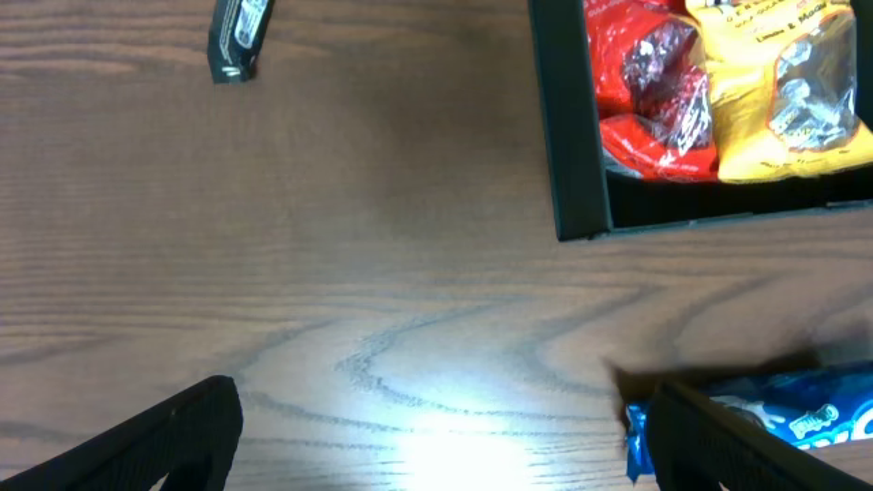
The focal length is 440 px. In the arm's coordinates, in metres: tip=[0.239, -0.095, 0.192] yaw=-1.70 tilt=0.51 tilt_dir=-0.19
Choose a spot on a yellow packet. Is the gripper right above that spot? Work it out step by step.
Yellow packet: pixel (780, 45)
Spot straight below the gripper: (427, 313)
Error right in the image ~ 0.189 m
Error up in the image ~ 0.154 m
Image right, in the arm's axes = (cos(yaw), sin(yaw)) = (cos(-1.70), sin(-1.70)) = (-0.129, -0.992)
Image up, in the arm's axes = (-sin(yaw), cos(yaw)) = (0.992, -0.129)
Move = error right * image right + error up * image up = 0.189 * (-0.129, -0.992) + 0.154 * (0.992, -0.129) = (0.128, -0.207) m
New position = tip + move = (0.239, -0.095) + (0.128, -0.207) = (0.367, -0.302) m
Distance to move = sqrt(0.128**2 + (-0.207)**2) = 0.243 m
Lined up (within 0.02 m)? 0.243 >= 0.02, so no
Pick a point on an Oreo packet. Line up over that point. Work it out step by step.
Oreo packet: pixel (238, 67)
Spot straight below the gripper: (427, 313)
Error right in the image ~ -0.124 m
Error up in the image ~ 0.158 m
Image right, in the arm's axes = (cos(yaw), sin(yaw)) = (cos(-1.70), sin(-1.70)) = (-0.129, -0.992)
Image up, in the arm's axes = (-sin(yaw), cos(yaw)) = (0.992, -0.129)
Move = error right * image right + error up * image up = -0.124 * (-0.129, -0.992) + 0.158 * (0.992, -0.129) = (0.173, 0.103) m
New position = tip + move = (0.239, -0.095) + (0.173, 0.103) = (0.412, 0.008) m
Distance to move = sqrt(0.173**2 + 0.103**2) = 0.201 m
Lined up before the move (within 0.02 m)? 0.201 >= 0.02, so no
